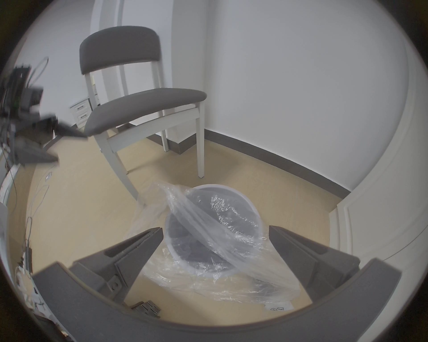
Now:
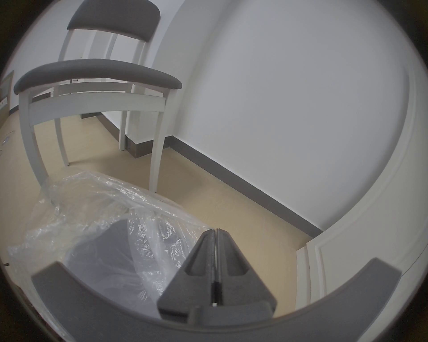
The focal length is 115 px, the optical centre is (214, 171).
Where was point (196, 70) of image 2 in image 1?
[207, 68]
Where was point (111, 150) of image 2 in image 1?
[157, 153]
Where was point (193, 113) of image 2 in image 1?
[217, 106]
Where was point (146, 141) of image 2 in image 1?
[185, 139]
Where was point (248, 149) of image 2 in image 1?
[272, 125]
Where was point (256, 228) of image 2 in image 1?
[290, 194]
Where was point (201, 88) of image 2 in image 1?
[217, 83]
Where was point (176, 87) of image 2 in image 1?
[204, 98]
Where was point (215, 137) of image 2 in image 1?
[241, 122]
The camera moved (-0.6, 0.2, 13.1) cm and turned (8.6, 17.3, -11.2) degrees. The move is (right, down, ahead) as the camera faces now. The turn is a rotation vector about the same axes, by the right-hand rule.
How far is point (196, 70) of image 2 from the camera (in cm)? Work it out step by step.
Match in image 1: (207, 68)
Lens distortion: too large to triangulate
Depth: about 52.9 cm
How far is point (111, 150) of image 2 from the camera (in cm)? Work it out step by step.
Match in image 1: (157, 153)
Lens distortion: too large to triangulate
Depth: about 53.0 cm
